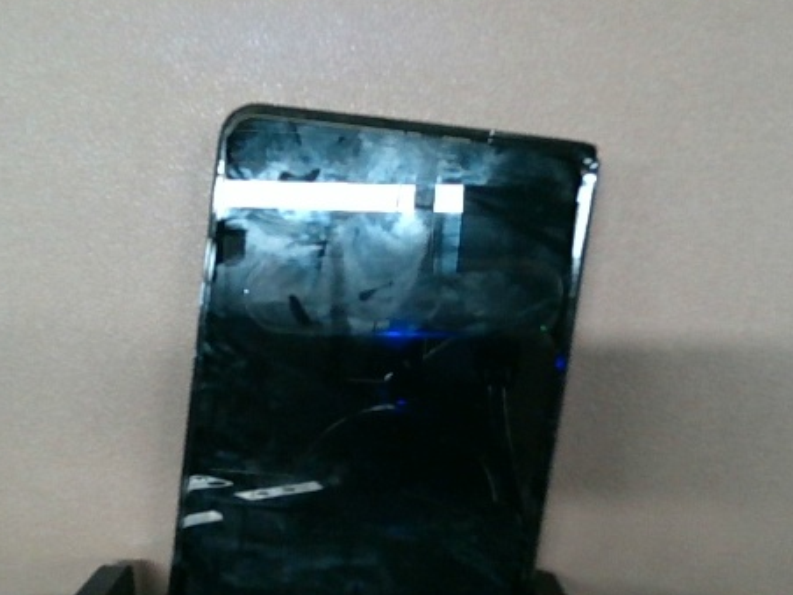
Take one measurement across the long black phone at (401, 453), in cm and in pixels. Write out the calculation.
Real size ≈ 7.1 cm
Endpoints: (186, 429), (550, 470)
Apparent size = sqrt((550 - 186)^2 + (470 - 429)^2) = 366 px
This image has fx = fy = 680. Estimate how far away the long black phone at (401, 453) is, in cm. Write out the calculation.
Depth = focal length * real size / apparent size = 680 * 7.1 / 366 = 13.2 cm
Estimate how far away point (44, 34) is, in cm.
13.9
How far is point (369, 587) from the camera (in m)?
0.133
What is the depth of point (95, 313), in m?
0.144
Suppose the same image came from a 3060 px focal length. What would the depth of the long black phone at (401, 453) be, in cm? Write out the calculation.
Depth = focal length * real size / apparent size = 3060 * 7.1 / 366 = 59.4 cm
